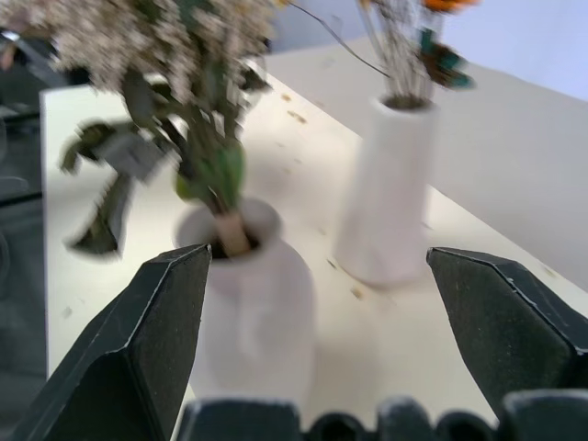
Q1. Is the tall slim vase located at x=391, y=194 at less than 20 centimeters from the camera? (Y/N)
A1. N

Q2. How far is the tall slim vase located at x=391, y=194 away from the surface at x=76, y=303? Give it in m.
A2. about 0.259 meters

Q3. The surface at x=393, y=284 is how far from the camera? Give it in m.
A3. about 0.297 meters

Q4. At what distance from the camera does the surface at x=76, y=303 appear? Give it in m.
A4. about 0.284 meters

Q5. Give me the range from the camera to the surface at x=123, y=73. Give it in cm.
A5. about 14.1 centimeters

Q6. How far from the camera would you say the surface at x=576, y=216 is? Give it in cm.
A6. about 35.8 centimeters

